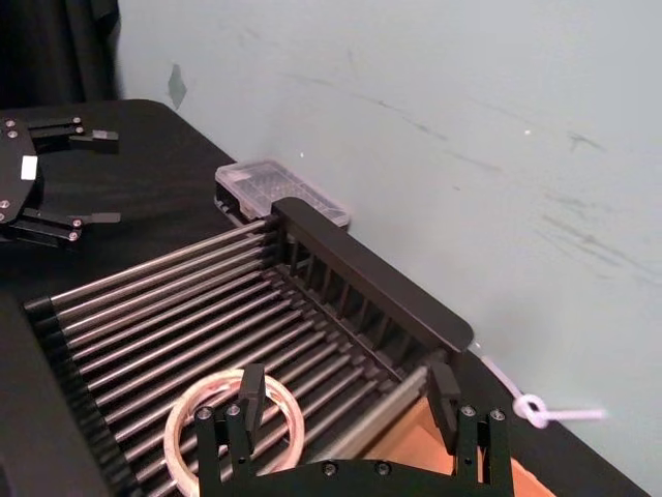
nearest to cam (the surface at <630, 137>|the surface at <191, 213>) = The surface at <630, 137>.
camera range to the surface at <99, 362> = 0.309 meters.
depth order the surface at <86, 111> vs the surface at <357, 343> - farther = The surface at <86, 111>.
